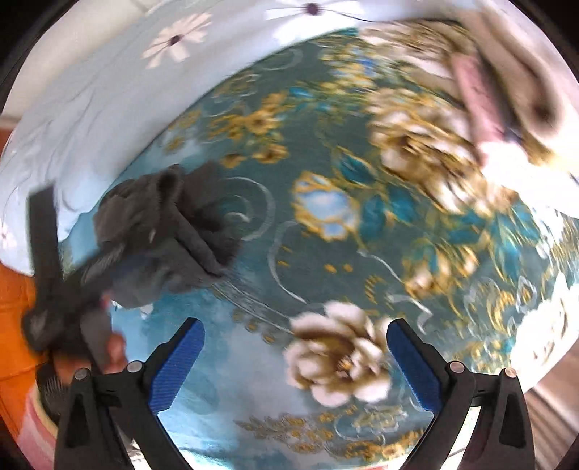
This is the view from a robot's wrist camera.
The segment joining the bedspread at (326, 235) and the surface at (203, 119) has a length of 11.0 inches.
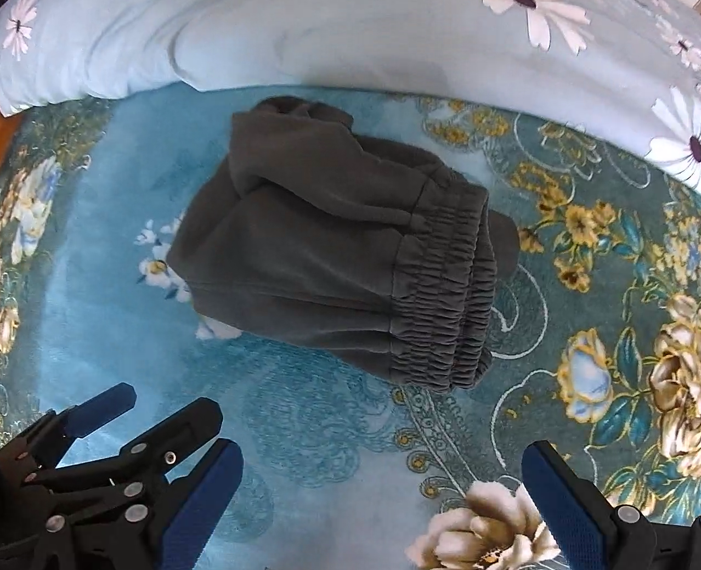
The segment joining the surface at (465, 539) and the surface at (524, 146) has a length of 16.2 inches.
